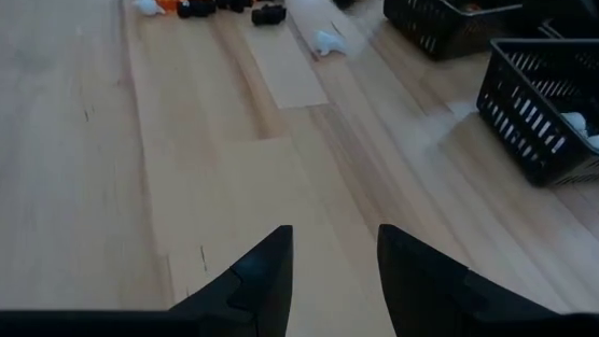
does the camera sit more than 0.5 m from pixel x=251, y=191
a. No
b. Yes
a
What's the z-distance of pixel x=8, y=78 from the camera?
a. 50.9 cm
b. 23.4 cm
b
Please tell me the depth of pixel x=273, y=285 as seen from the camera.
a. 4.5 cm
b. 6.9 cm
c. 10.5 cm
b
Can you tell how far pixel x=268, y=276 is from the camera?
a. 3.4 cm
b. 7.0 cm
b
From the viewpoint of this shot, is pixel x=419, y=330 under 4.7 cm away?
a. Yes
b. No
b
